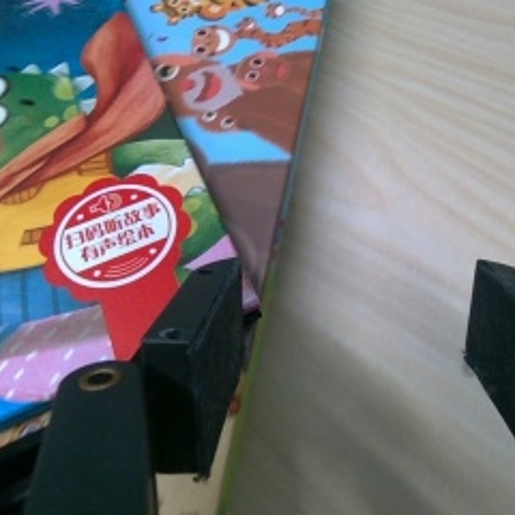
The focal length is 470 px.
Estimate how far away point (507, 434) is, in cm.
12.5
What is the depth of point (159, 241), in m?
0.10
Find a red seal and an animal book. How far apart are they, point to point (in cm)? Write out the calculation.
Red seal: at (110, 243), depth ≈ 10.5 cm
Animal book: at (41, 224), depth ≈ 11.0 cm
Gap across the image ≈ 1.9 cm
Depth gap = 11.0 − 10.5 = 0.5 cm
Straight-line distance = √(gap across the image² + depth gap²) = √(1.9² + 0.5²) = 2.0 cm
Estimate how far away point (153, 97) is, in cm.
15.0
